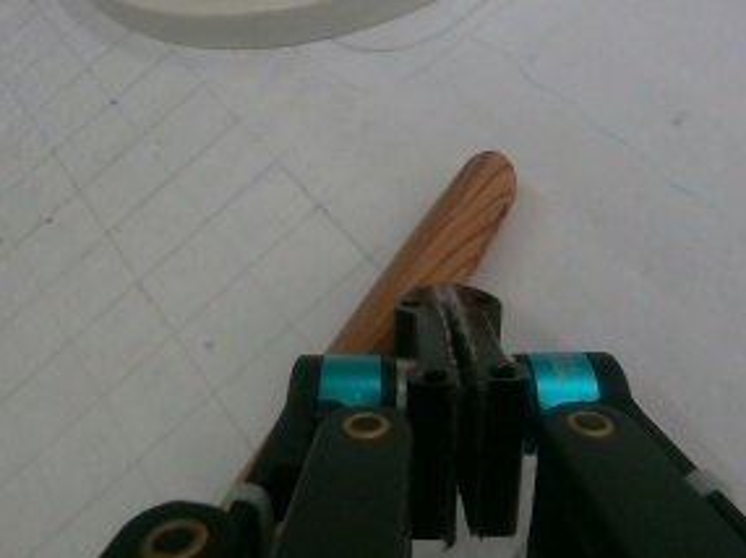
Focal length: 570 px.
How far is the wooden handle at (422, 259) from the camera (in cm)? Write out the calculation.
Physical size: about 1.1 cm
Edge pixels: (405, 246), (451, 280)
Apparent size = sqrt((451 - 405)^2 + (280 - 246)^2) = 57 px
Depth = focal length * physical size / apparent size = 570 * 1.1 / 57 = 11.0 cm
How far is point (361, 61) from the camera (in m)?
0.152
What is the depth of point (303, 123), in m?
0.150
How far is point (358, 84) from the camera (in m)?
0.149
